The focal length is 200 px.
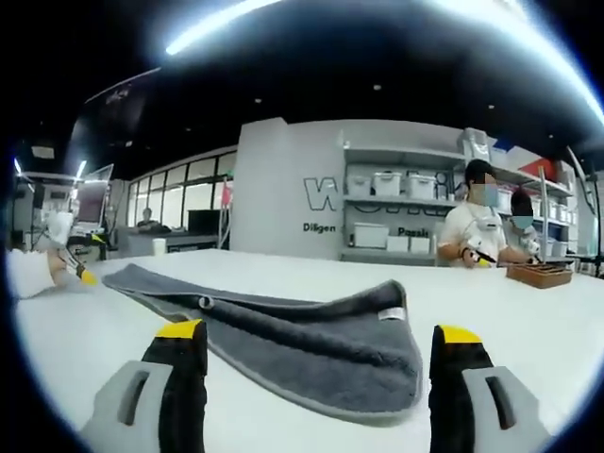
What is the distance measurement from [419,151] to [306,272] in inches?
76.44

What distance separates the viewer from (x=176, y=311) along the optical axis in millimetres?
264

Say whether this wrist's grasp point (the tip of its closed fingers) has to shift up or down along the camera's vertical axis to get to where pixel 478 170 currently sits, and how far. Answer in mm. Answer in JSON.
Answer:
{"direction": "up", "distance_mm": 460}

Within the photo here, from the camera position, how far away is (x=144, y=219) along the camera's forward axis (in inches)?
114.20

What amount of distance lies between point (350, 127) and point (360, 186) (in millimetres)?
1145

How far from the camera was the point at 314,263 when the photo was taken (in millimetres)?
900

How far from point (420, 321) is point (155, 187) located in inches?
263.95

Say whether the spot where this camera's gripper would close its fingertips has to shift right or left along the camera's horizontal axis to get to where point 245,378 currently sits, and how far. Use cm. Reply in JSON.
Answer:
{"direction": "left", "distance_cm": 8.4}

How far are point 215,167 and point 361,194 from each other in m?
3.348

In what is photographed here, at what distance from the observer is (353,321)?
12.16 inches

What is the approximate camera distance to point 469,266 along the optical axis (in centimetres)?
80.1

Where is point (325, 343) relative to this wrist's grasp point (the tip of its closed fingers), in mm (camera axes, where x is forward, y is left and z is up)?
(96, -3, -80)

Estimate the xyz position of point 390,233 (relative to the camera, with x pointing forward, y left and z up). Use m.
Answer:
(2.519, -1.016, 0.026)

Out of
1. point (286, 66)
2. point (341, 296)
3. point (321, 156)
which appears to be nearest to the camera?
point (341, 296)

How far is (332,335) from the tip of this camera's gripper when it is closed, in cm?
13.3

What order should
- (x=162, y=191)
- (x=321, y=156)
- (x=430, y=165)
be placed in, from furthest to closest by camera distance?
(x=162, y=191) → (x=321, y=156) → (x=430, y=165)

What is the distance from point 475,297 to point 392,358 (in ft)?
1.335

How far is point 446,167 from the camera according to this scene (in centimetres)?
214.6

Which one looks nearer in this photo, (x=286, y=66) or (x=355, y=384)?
(x=355, y=384)

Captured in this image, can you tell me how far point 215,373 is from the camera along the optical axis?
163mm

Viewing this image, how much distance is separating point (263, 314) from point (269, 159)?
2.883m

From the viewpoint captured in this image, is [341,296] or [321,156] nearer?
[341,296]

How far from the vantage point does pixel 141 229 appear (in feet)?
7.131

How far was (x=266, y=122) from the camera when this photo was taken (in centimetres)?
278.5

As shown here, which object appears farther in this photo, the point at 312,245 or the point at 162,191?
the point at 162,191

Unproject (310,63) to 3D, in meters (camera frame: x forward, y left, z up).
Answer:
(1.582, 0.027, 1.876)

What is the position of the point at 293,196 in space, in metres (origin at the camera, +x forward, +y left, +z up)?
(2.826, 0.278, 0.555)
